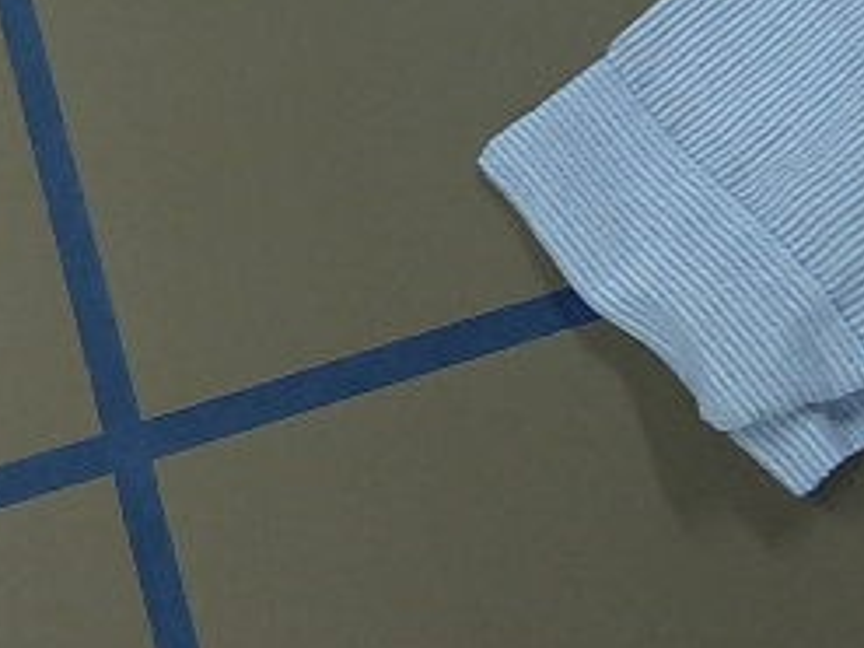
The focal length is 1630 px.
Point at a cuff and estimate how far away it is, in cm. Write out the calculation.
Location: (659, 250)
Opposite edges: (533, 114), (855, 449)
Size in pixels = √((855 - 533)² + (449 - 114)²) = 465 px
Actual size ≈ 11.2 cm
Distance = focal length × actual size / size in pixels = 1630 × 11.2 / 465 = 39.3 cm
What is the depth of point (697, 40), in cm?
42.0
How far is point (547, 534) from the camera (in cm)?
38.8
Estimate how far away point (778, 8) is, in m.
0.421
